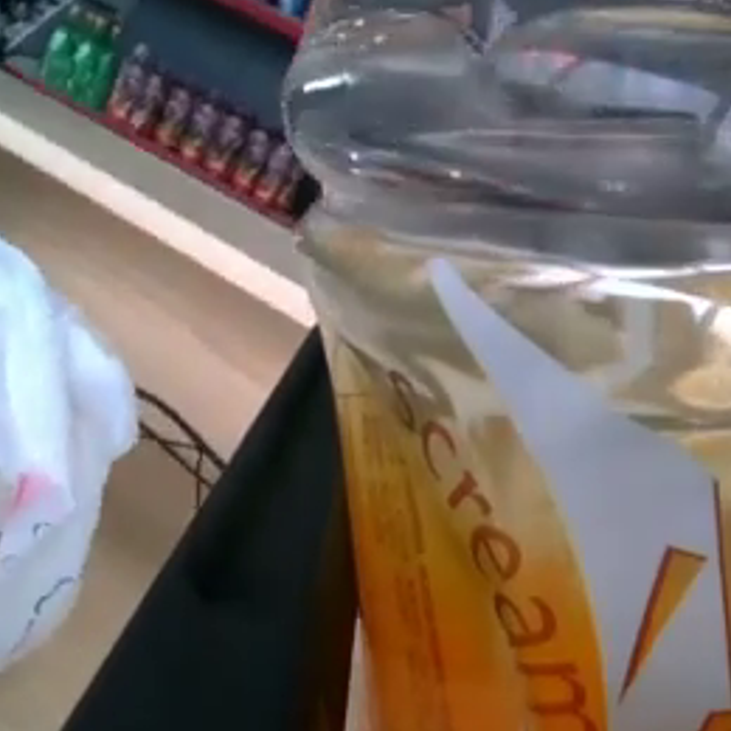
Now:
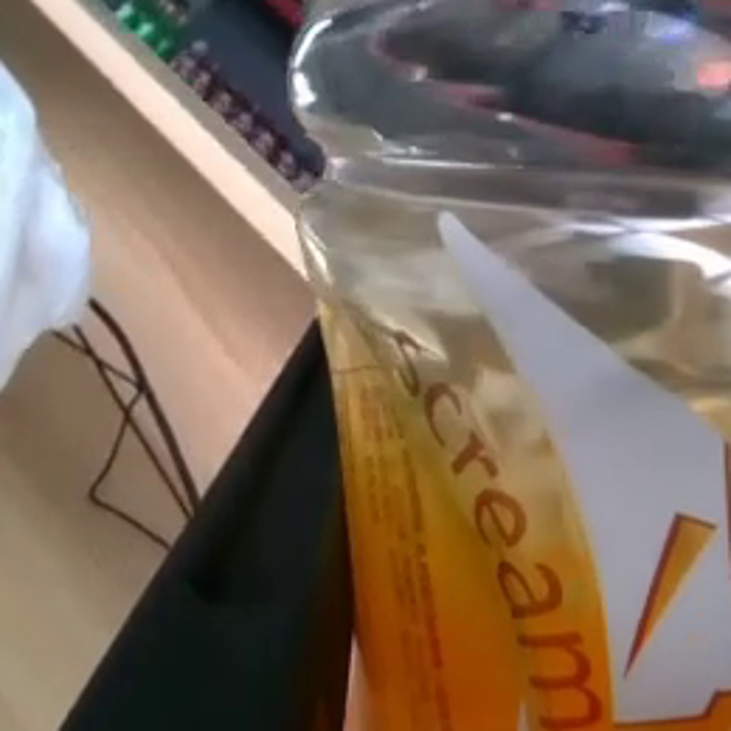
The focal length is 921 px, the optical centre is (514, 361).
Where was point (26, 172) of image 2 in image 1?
[50, 324]
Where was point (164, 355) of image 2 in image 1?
[210, 407]
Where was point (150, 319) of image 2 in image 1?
[188, 379]
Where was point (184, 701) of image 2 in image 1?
on the gripper
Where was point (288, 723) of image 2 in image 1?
on the gripper
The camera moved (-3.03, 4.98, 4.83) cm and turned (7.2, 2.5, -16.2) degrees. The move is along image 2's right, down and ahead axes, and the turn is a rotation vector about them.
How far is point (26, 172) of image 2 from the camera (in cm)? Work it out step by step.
Same point in image 1: (50, 324)
Lens distortion: small
Without the rotation = (50, 324) rotated by (-7.2, -2.5, 16.2) degrees = (15, 303)
Shift in y = 303 - 172 = 131 px
Pixels from centre = 303 - 361 = -58 px
Depth = (focal length * move down - pixels from centre * move ahead) / shift = (921 * 4.98 - (-58) * 4.83) / 131 = (4586.58 - (-280.14)) / 131 = 4866.72 / 131 = 37.2 cm
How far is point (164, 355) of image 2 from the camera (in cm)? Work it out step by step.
Same point in image 1: (210, 407)
Lens distortion: small
Without the rotation = (210, 407) rotated by (-7.2, -2.5, 16.2) degrees = (145, 429)
Shift in y = 429 - 355 = 74 px
Pixels from centre = 429 - 361 = 68 px
Depth = (focal length * move down - pixels from centre * move ahead) / shift = (921 * 4.98 - 68 * 4.83) / 74 = (4586.58 - 328.44) / 74 = 4258.14 / 74 = 57.5 cm
